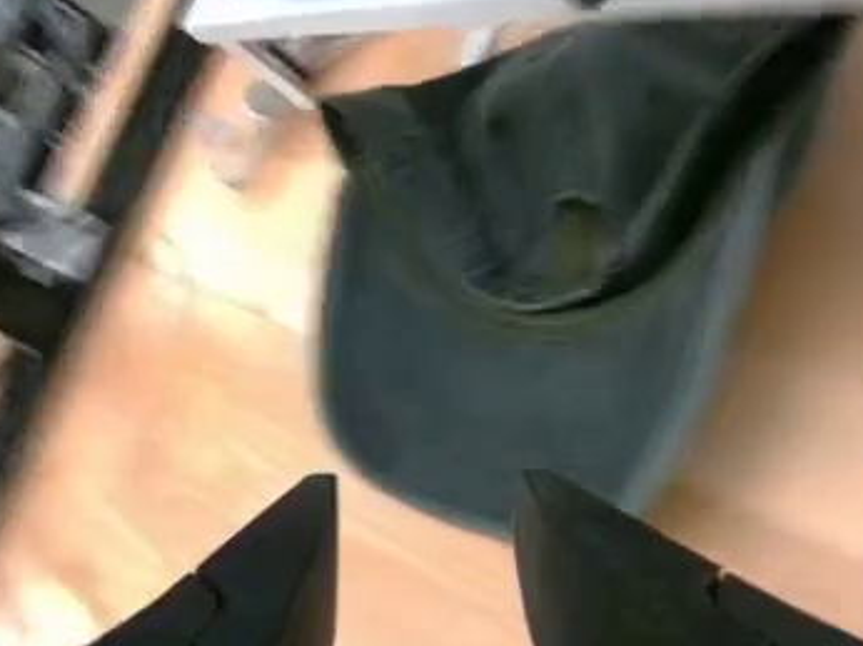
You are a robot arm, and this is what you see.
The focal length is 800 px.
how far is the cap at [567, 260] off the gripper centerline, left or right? 7.6 centimeters right.
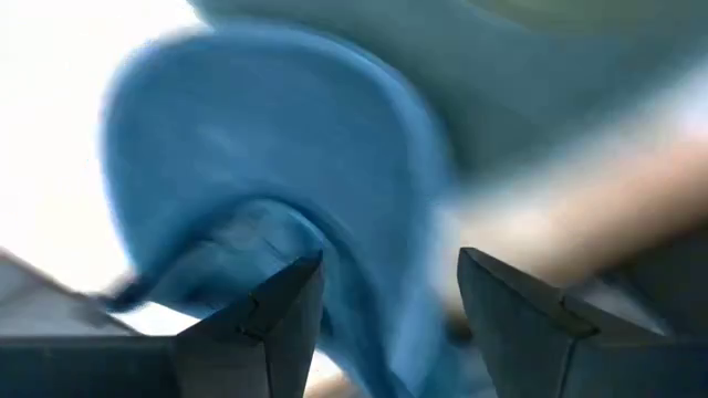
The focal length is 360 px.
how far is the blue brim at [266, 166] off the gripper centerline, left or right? 5.0 centimeters left.
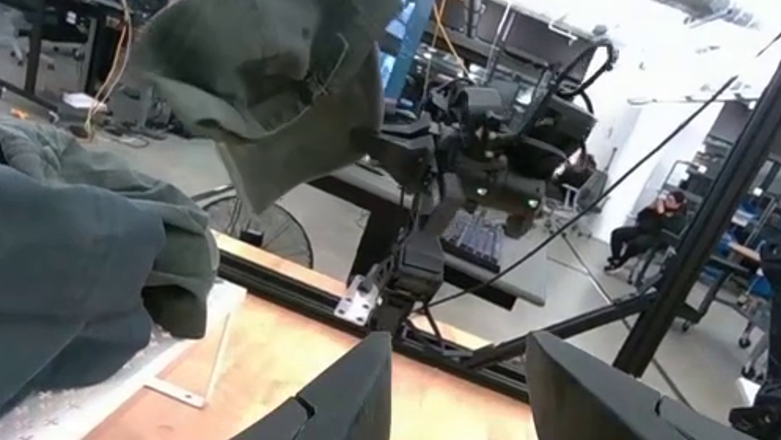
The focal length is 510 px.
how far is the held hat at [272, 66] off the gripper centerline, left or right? 11.2 centimeters left.
